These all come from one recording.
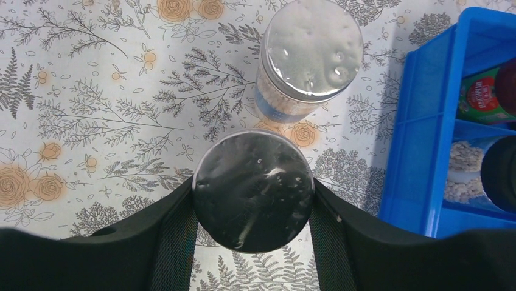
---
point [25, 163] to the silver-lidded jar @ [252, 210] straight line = 29.6 centimetres
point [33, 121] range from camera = 27.9 centimetres
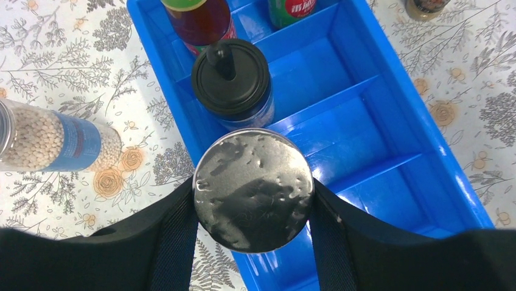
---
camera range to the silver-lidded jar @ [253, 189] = 11.7 centimetres
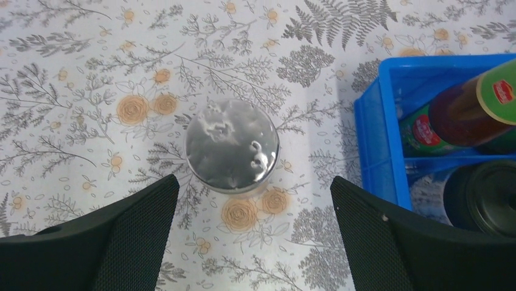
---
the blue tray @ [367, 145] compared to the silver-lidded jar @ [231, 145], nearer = the silver-lidded jar
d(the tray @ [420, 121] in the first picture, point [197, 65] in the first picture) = 23.7 centimetres
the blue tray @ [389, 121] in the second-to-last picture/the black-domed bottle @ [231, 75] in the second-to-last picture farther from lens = the blue tray
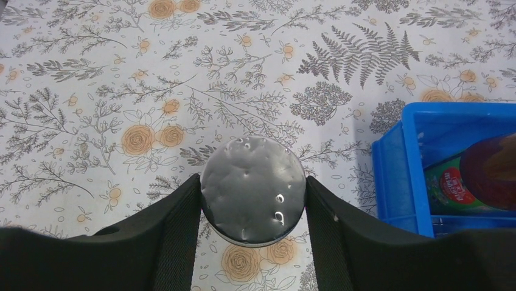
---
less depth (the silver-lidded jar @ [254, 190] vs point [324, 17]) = the silver-lidded jar @ [254, 190]
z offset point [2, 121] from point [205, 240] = 5.5 centimetres
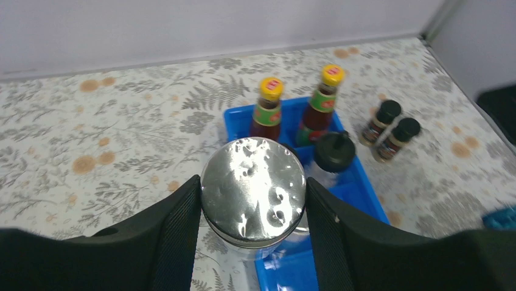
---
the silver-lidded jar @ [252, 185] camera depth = 13.2 centimetres
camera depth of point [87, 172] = 47.1 centimetres
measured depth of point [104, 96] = 56.2 centimetres
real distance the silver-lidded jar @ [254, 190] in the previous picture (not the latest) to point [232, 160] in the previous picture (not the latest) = 1.9 centimetres
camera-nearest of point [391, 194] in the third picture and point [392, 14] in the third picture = point [391, 194] in the third picture
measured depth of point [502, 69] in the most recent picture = 61.2 centimetres
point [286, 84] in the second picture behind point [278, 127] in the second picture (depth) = 4.2 centimetres
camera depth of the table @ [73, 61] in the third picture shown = 33.7 centimetres
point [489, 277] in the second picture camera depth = 3.5 centimetres
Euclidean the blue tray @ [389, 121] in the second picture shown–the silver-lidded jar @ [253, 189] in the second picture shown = 20.1 centimetres
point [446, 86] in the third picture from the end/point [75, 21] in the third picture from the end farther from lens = point [75, 21] in the third picture from the end
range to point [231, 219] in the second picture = 11.7 centimetres
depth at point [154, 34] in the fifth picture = 57.8 centimetres
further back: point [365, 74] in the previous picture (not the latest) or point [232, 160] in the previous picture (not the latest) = point [365, 74] in the previous picture (not the latest)
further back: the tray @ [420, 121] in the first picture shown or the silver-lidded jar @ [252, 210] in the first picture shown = the tray
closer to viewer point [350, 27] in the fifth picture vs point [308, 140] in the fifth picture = point [308, 140] in the fifth picture
